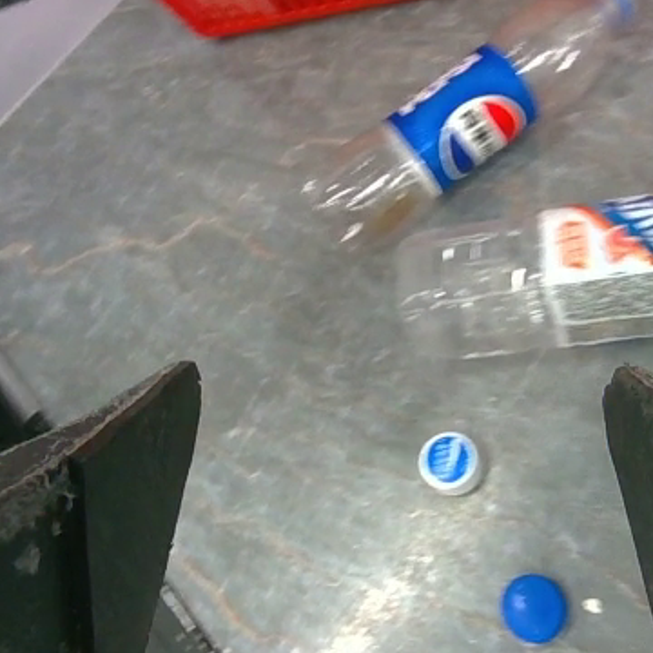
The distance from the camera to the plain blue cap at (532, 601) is 32.5 cm.
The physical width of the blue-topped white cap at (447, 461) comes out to 3.1 cm.
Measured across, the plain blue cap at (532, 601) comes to 3.0 cm.
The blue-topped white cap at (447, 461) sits 36.6 cm from the camera.
